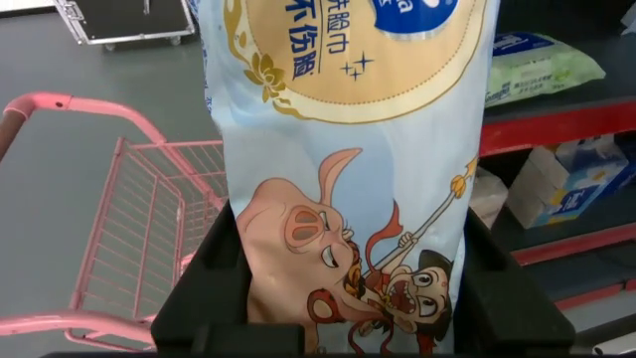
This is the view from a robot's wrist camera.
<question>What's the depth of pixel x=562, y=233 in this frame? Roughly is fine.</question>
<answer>It's roughly 77 cm from the lens.</answer>
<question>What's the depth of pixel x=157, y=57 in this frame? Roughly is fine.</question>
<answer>It's roughly 222 cm from the lens.</answer>
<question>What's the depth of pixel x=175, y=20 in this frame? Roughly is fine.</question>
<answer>It's roughly 214 cm from the lens.</answer>
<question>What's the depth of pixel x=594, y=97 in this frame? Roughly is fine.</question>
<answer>It's roughly 40 cm from the lens.</answer>
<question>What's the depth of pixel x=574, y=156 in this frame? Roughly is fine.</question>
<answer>It's roughly 65 cm from the lens.</answer>
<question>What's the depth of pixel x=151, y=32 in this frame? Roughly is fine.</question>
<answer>It's roughly 215 cm from the lens.</answer>
